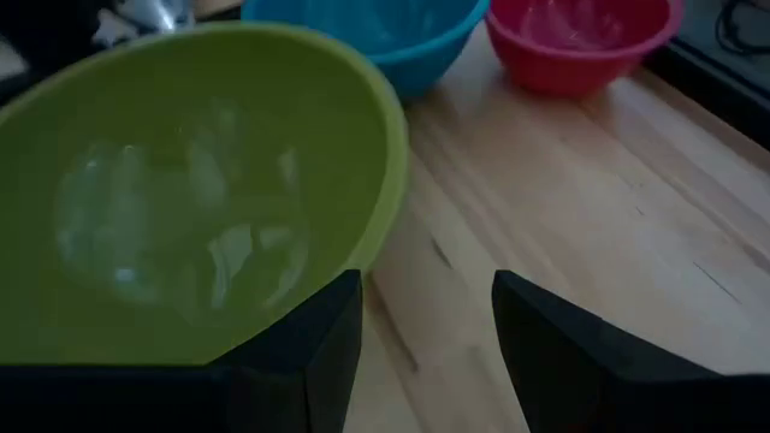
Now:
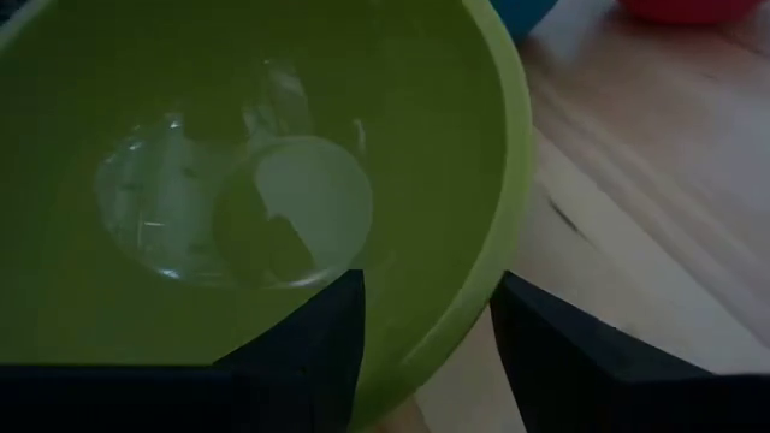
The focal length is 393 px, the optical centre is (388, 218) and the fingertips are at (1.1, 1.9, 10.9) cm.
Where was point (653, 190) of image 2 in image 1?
[509, 232]
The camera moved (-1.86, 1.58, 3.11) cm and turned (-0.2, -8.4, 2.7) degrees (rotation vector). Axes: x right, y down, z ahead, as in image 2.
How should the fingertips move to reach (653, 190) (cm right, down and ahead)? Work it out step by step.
Match in image 1: (509, 232)
Lens distortion: small
Corrected for the turn = (509, 232) rotated by (0.2, 8.4, -2.7) degrees = (576, 224)
Shift in x = 576 - 653 = -77 px
Pixels from centre = 576 - 388 = 188 px
Depth = (focal length * move right - pixels from centre * move ahead) / shift = (393 * (-1.86) - 188 * 3.11) / (-77) = (-730.98 - 584.68) / (-77) = -1315.66 / (-77) = 17.1 cm
Right of the camera ≈ 11.7 cm
Down from the camera ≈ -1.2 cm
From the fingertips = (right, down, depth) - fingertips = (11.7, -1.2, 17.1) - (1.1, 1.9, 10.9) = (10.6, -3.1, 6.2) cm
Would the fingertips close on that exact spot? no
